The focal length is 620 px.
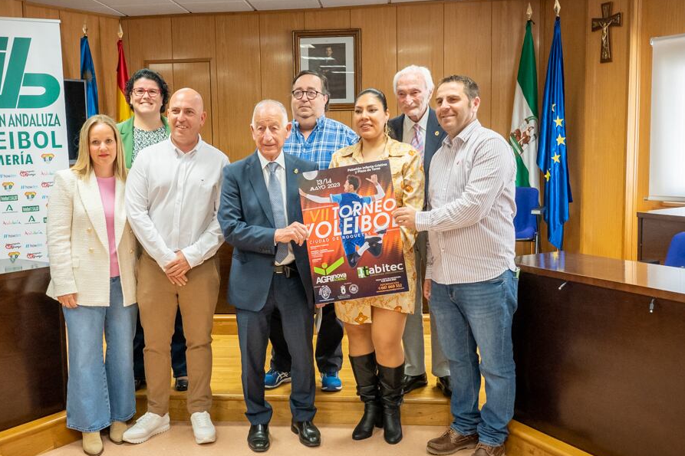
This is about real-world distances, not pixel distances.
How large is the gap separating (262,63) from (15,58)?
2.67m

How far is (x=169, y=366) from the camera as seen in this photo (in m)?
2.91

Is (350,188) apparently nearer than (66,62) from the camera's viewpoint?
Yes

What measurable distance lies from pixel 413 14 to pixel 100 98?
3.54 m

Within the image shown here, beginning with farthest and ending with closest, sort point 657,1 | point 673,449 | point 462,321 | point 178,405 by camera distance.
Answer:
point 657,1
point 178,405
point 462,321
point 673,449

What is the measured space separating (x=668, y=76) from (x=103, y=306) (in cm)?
504

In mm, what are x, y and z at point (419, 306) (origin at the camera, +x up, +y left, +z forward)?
(-385, -371, 3036)

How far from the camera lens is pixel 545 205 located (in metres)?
6.16

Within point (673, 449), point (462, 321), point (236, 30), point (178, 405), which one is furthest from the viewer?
point (236, 30)

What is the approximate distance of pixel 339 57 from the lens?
6758 mm

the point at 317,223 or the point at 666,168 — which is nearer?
the point at 317,223

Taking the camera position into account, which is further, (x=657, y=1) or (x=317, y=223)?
(x=657, y=1)

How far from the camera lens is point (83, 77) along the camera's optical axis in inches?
253

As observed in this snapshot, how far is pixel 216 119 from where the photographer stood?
6.99 meters

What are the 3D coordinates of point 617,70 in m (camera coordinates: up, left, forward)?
(1.43, -2.48, 5.75)

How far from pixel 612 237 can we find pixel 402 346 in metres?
3.78

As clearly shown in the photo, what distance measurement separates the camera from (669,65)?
216 inches

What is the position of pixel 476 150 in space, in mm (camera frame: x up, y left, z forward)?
(306, -527, 2474)

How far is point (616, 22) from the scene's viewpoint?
5672 millimetres

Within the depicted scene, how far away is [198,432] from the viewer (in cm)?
289

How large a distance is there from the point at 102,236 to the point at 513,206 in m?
1.78

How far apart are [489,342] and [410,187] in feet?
2.35

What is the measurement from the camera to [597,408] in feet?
8.08
